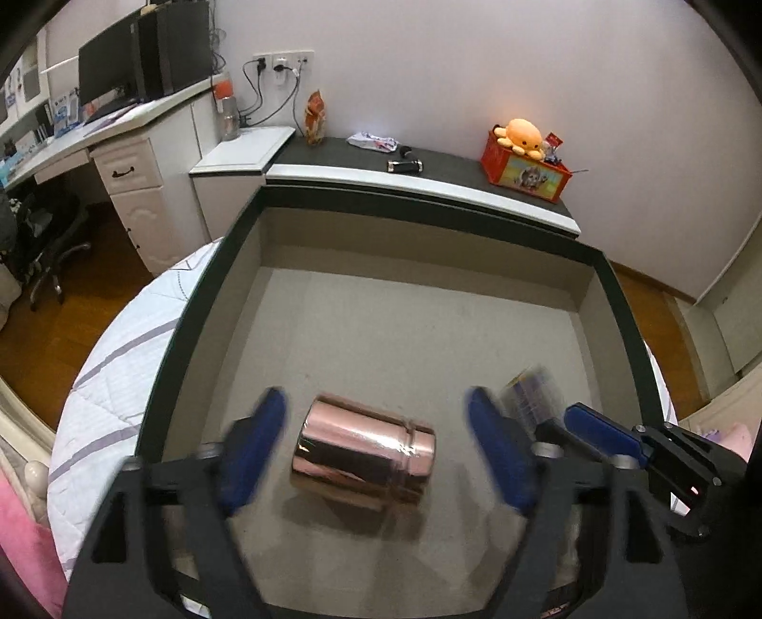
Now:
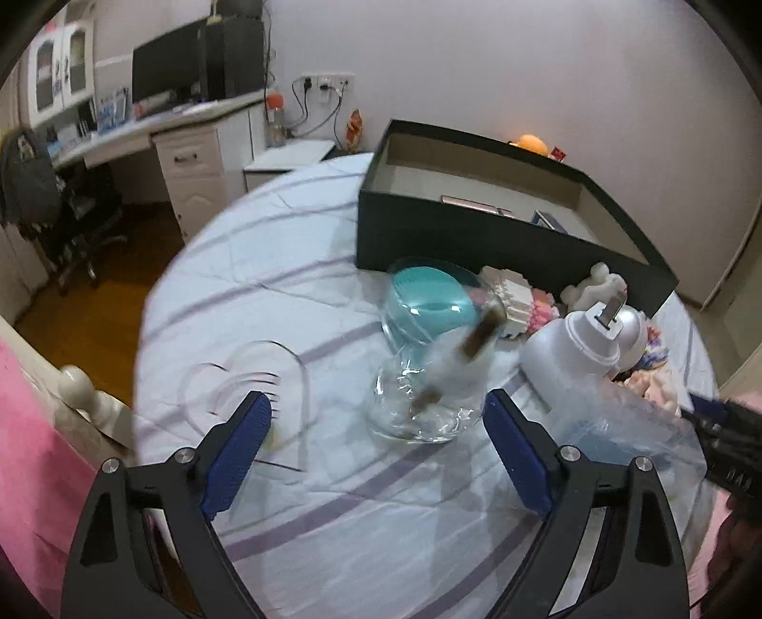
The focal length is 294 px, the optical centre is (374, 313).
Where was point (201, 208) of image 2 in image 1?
[147, 221]
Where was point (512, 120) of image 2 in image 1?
[499, 101]
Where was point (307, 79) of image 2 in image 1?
[261, 59]
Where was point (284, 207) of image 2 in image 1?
[110, 415]
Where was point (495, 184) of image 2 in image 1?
[445, 286]
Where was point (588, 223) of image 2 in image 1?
[590, 347]
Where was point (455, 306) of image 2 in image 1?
out of view
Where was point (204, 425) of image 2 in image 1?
out of view
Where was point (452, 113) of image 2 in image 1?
[430, 92]
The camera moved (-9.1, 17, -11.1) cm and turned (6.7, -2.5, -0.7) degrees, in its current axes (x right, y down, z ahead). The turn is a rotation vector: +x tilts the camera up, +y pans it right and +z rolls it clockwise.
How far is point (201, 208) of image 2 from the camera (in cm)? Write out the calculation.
In image 1: (147, 221)
Lens distortion: too large to triangulate
Depth by eye: about 96.4 cm
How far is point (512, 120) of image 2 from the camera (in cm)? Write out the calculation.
In image 1: (499, 101)
Lens distortion: too large to triangulate
Depth by eye: about 104.2 cm
